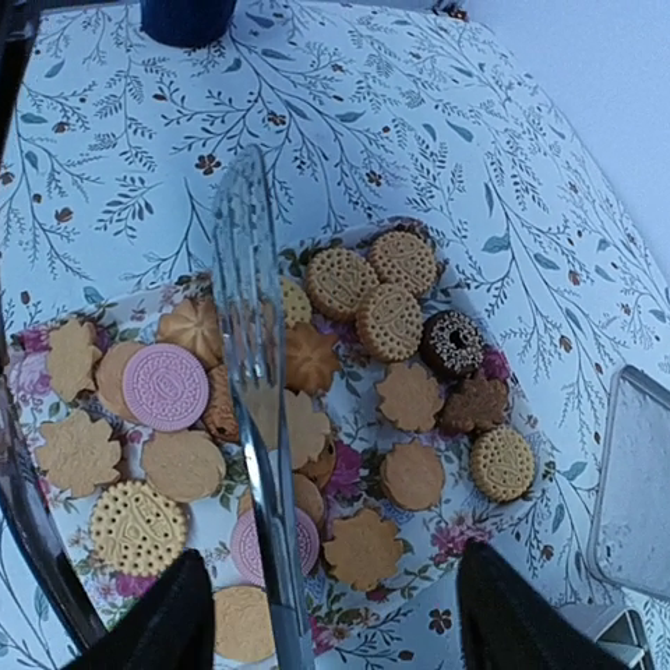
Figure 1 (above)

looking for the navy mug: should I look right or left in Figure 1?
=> left
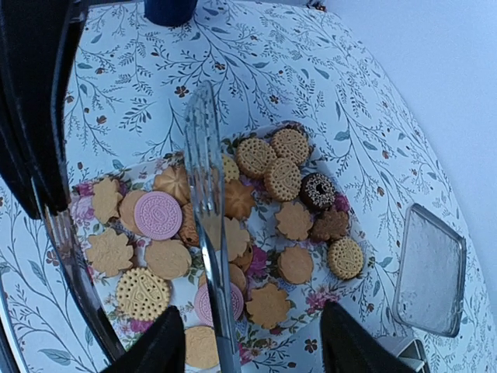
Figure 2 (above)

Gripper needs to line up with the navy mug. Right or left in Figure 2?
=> left
